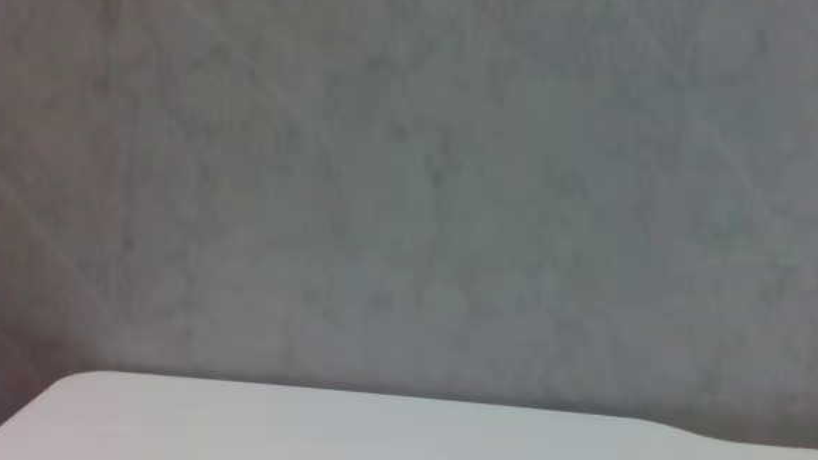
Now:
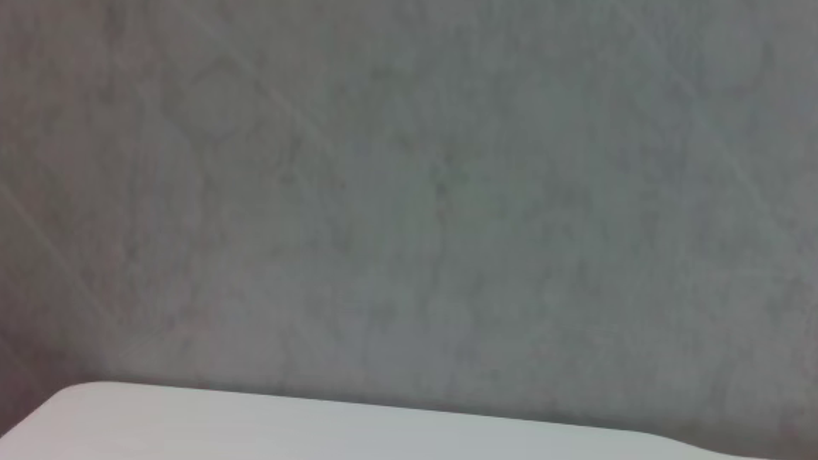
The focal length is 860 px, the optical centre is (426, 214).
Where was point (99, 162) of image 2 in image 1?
[95, 152]
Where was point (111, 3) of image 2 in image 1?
out of view
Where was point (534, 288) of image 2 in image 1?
[529, 277]
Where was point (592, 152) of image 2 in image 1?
[587, 142]
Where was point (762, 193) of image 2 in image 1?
[756, 182]
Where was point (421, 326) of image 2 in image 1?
[416, 315]
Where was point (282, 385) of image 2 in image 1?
[279, 375]
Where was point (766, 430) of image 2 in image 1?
[760, 418]
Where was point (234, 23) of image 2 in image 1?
[229, 13]
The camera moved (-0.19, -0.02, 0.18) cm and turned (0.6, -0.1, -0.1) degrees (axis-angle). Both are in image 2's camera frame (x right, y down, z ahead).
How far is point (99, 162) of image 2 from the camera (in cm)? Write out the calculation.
In image 1: (95, 152)
Lens distortion: small
With the camera's turn undone = (95, 152) rotated by (-0.6, 0.1, 0.1) degrees = (97, 161)
Parallax in x = 97 - 99 = -2 px, too small to triangulate
Estimated depth ≈ 55.2 cm
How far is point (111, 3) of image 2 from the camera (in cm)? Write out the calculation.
In image 1: out of view, so can't triangulate
Estimated depth ≈ 53.9 cm
